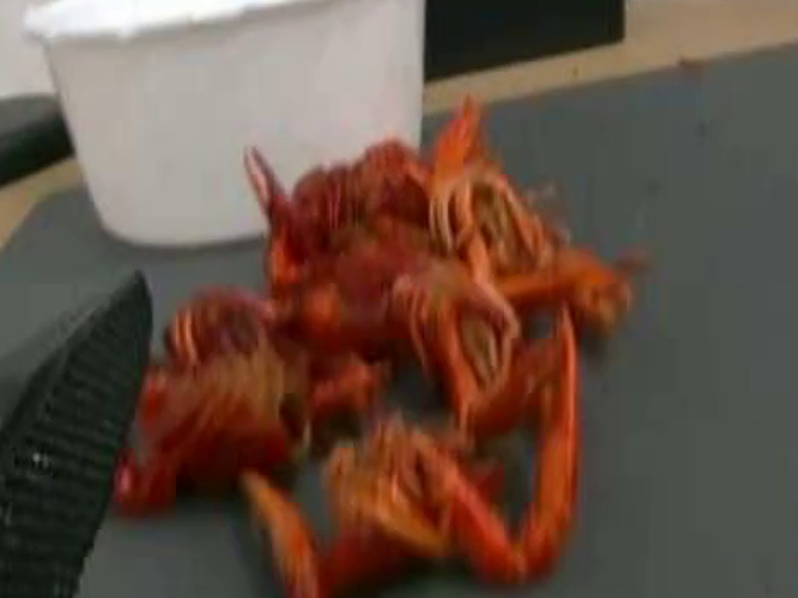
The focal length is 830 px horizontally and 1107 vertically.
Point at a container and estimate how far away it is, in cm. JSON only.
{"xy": [282, 48], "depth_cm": 38.0}
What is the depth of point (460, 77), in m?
0.638
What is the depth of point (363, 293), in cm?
29.4
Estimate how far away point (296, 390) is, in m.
0.245
